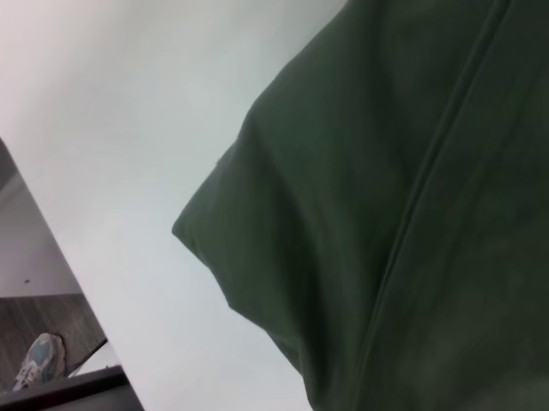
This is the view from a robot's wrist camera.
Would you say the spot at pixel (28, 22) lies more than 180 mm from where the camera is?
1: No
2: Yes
2
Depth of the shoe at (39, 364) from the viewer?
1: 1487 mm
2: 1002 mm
1
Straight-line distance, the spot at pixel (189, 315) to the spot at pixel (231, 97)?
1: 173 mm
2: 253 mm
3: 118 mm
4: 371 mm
3
